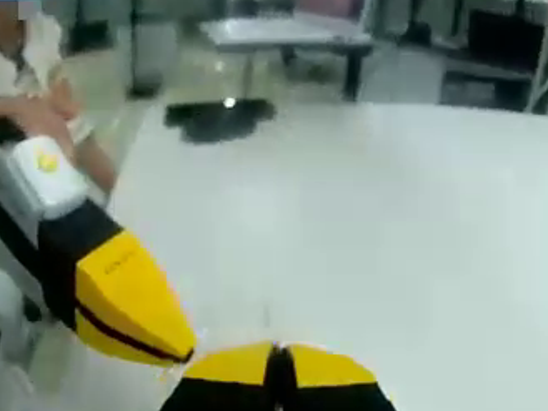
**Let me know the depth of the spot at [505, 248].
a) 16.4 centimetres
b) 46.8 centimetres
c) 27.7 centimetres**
c) 27.7 centimetres

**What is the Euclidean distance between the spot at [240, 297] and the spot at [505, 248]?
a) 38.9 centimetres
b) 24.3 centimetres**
b) 24.3 centimetres

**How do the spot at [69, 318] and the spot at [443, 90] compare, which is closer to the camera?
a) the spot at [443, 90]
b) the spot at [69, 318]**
b) the spot at [69, 318]

